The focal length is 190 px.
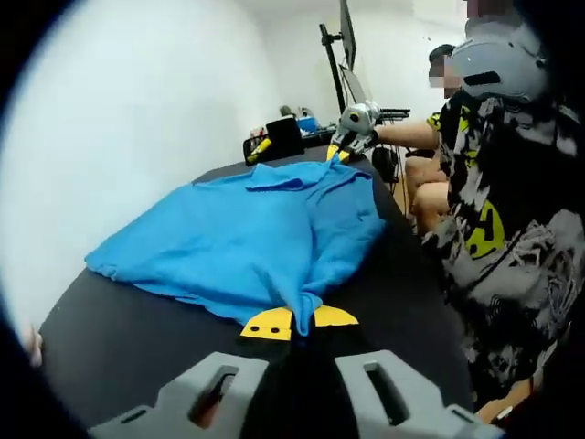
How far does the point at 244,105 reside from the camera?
1.196 m

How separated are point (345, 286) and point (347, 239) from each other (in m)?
0.047

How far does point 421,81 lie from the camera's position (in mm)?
1509

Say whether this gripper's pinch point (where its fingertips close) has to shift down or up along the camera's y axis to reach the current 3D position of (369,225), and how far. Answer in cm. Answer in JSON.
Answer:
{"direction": "up", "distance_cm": 4.6}

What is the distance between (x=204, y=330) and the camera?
0.404 ft

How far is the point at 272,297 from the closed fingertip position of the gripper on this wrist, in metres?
0.017

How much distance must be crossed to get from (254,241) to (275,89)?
229.2 cm

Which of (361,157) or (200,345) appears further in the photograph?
(361,157)

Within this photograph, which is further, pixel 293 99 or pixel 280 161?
pixel 293 99

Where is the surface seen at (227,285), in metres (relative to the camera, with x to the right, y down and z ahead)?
(-0.058, 0.054, 0.148)

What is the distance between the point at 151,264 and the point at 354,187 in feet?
0.999

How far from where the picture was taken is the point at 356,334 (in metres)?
0.073

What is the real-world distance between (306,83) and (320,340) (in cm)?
255.1

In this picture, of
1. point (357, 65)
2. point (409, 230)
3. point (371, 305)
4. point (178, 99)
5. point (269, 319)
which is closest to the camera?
point (269, 319)

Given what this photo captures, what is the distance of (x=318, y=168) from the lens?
382 mm

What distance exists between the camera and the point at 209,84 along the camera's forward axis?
80.9 centimetres

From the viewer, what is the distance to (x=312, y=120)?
4.992ft

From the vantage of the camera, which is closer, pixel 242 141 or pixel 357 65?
pixel 242 141

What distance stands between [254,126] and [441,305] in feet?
5.050

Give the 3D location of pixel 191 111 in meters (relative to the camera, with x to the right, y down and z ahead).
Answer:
(-0.499, -0.519, 0.709)

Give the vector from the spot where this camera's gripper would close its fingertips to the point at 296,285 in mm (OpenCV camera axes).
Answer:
(2, -6, 4)

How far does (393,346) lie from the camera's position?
8.6 centimetres

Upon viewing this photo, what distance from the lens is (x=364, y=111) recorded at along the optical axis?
37.3 centimetres

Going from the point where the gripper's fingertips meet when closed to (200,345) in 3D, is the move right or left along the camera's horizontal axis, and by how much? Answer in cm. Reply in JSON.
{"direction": "left", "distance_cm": 7.0}

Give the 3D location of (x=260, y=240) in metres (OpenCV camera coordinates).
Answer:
(-0.037, 0.020, 0.192)

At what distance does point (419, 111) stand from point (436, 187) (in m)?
1.883

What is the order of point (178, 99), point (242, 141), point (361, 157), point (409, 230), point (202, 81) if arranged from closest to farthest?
point (409, 230) < point (361, 157) < point (178, 99) < point (202, 81) < point (242, 141)
